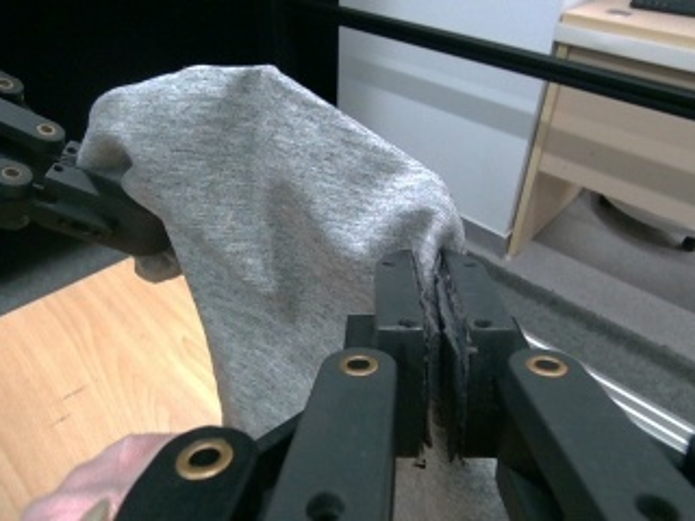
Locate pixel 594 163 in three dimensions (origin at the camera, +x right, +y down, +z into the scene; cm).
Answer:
(65.6, -25.7, 120.2)

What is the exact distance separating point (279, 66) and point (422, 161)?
54.2 centimetres

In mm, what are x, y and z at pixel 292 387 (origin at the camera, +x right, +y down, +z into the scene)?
(-17, 41, 153)

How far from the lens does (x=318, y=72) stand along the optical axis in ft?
4.652

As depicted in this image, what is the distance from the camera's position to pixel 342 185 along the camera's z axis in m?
0.114

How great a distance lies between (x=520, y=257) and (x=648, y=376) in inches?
20.54

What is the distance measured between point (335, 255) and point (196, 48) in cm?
145.7

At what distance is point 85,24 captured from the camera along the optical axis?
1.184 meters

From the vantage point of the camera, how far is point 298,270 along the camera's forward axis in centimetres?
13.1

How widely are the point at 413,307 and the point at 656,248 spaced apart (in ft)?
5.862

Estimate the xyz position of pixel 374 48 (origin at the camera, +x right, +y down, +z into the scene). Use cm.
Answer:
(8.9, -67.7, 150.4)

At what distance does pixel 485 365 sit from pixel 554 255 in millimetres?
1588

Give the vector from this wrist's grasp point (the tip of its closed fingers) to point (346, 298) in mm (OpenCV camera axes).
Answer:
(-18, 3, 12)

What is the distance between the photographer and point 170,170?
0.493 feet

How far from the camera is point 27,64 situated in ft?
3.783

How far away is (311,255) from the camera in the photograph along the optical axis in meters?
0.124

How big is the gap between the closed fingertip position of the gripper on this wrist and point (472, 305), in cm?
3.0

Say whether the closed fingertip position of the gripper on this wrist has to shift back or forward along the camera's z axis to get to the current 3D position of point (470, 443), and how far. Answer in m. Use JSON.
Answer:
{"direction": "back", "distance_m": 0.036}

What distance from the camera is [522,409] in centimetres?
6.2

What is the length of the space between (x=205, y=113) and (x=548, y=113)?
1.275 m

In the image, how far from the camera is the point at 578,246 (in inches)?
60.86

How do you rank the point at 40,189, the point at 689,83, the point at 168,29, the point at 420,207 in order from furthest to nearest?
1. the point at 168,29
2. the point at 689,83
3. the point at 40,189
4. the point at 420,207

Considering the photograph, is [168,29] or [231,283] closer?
[231,283]

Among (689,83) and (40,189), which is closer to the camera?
(40,189)

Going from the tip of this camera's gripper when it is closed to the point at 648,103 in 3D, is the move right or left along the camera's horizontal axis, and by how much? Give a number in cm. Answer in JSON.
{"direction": "right", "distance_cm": 49.0}

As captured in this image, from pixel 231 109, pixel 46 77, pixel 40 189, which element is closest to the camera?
pixel 231 109

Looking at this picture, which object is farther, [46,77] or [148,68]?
[148,68]
